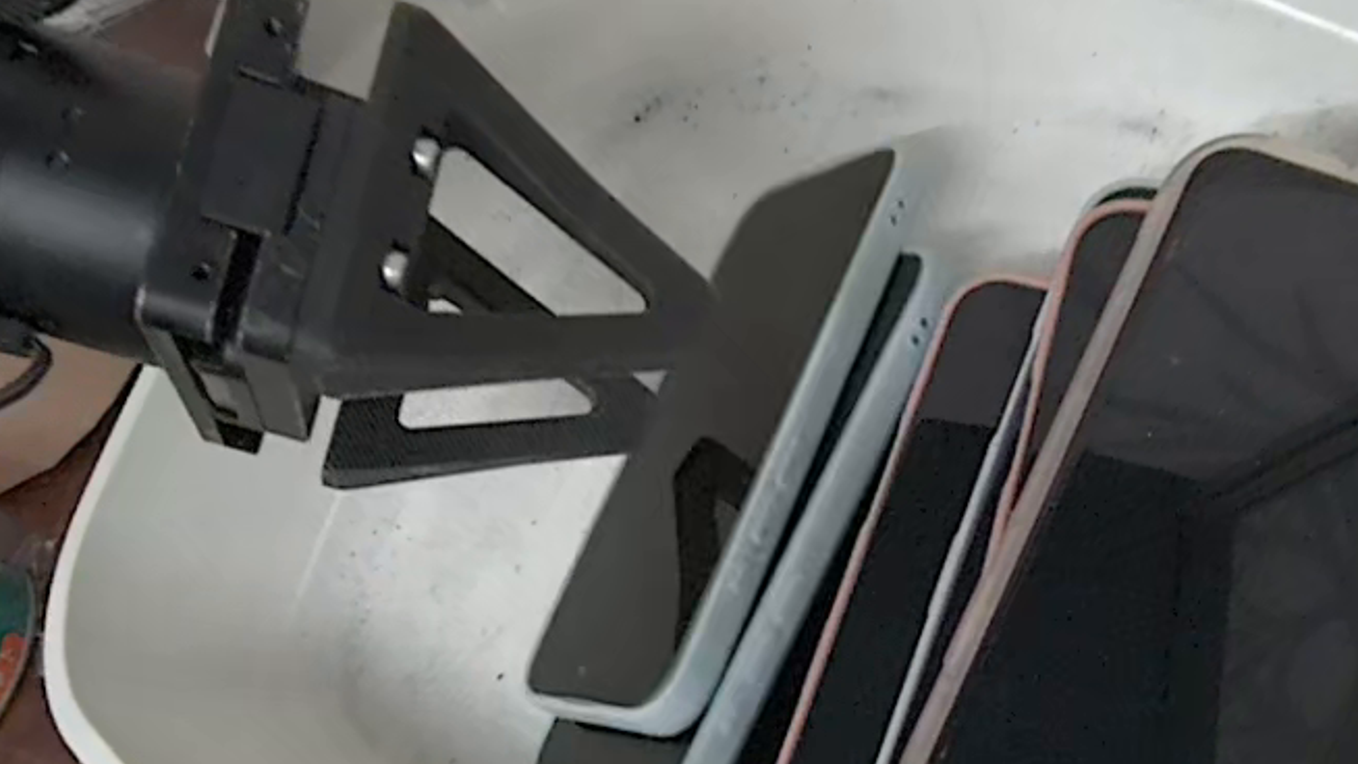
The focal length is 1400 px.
Need the edge-on phone at (709, 484)'s length.
(a) 56.2cm
(b) 7.3cm
(c) 28.4cm
(d) 14.4cm
d
How far away does the edge-on phone at (709, 484) sit from the point where this was shot?
(a) 44.8cm
(b) 31.9cm
(c) 16.2cm
(d) 22.7cm
b
